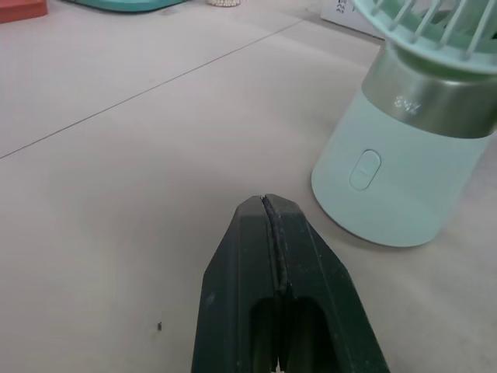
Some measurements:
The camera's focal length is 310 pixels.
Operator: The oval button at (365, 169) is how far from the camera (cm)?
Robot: 15.2 cm.
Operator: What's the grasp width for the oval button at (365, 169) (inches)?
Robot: 0.4 in.
